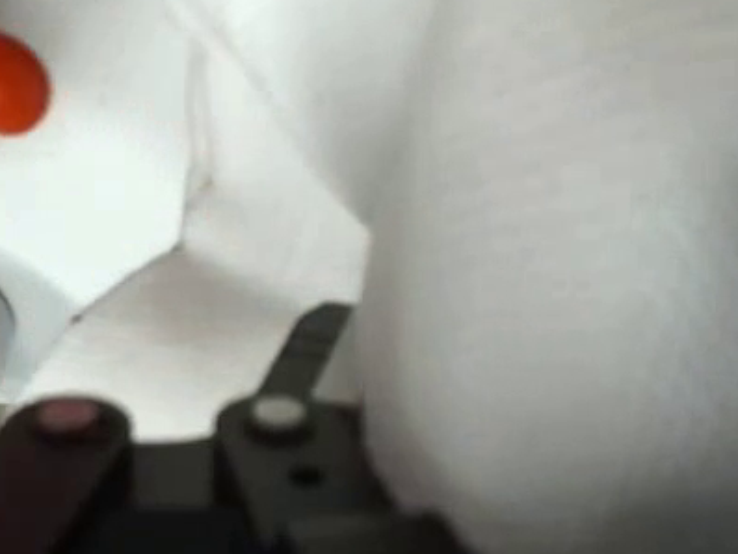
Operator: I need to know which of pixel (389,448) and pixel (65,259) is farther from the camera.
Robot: It's pixel (65,259).
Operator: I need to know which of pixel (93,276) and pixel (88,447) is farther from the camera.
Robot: It's pixel (93,276).
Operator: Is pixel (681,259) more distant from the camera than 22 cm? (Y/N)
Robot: N
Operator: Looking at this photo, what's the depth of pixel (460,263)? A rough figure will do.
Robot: About 11 cm.
